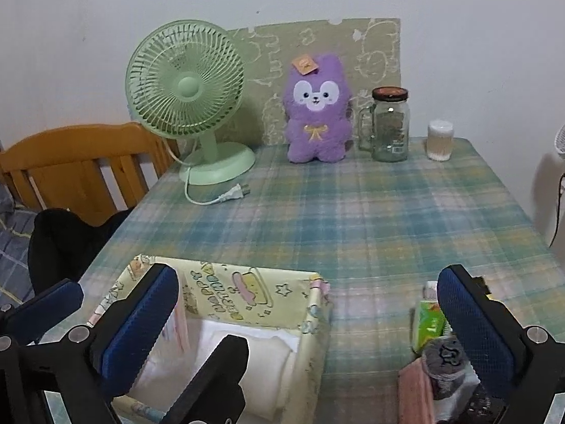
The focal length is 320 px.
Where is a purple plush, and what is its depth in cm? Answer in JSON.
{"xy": [316, 98], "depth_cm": 61.7}
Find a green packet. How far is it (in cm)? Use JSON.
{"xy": [430, 325], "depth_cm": 26.5}
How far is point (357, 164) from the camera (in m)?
0.633
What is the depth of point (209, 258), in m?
0.431
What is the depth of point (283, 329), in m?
0.294
